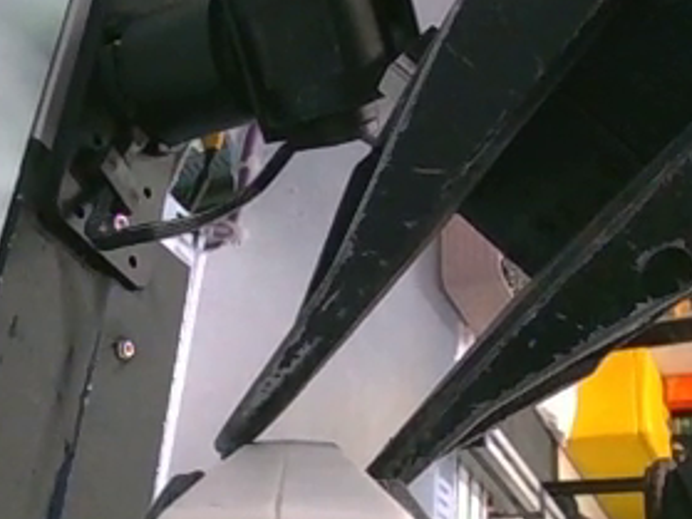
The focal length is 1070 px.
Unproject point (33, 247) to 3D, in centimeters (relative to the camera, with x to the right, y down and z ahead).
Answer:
(-13.1, -0.5, 44.3)

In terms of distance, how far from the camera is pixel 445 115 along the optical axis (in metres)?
0.179

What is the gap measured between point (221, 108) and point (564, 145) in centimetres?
31.1

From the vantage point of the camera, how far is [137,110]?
0.499 meters

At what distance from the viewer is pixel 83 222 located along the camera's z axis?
0.464m

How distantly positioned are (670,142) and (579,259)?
0.023 metres

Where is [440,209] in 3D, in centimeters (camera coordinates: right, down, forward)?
(1.6, -0.8, 18.2)

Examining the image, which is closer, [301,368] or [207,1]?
[301,368]

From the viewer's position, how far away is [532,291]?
0.183 m

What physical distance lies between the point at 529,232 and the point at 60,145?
299 millimetres

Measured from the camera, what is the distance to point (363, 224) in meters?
0.185

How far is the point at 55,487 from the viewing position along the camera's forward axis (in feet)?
1.389

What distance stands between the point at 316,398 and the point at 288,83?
257mm

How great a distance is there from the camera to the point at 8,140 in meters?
0.448

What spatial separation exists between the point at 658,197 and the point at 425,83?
42mm

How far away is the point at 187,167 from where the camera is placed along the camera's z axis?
0.554m

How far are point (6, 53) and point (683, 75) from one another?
0.347 m

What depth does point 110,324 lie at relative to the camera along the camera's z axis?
0.478m

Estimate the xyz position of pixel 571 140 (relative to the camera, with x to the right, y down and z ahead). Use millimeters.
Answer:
(41, -21, 201)
